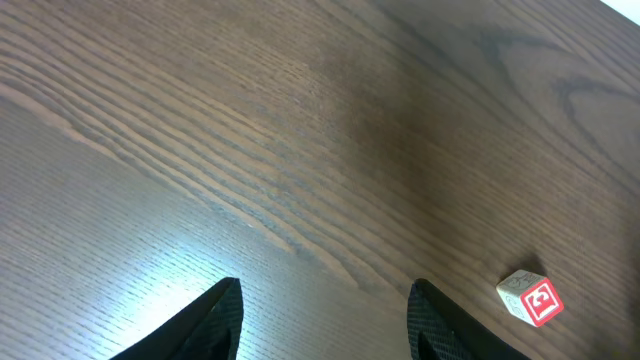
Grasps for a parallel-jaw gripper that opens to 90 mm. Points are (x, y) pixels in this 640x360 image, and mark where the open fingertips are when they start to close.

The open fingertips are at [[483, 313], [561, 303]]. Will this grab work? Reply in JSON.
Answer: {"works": true}

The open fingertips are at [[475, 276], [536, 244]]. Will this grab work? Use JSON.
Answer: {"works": false, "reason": "misses"}

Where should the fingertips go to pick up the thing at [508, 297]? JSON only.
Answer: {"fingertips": [[510, 252], [540, 329]]}

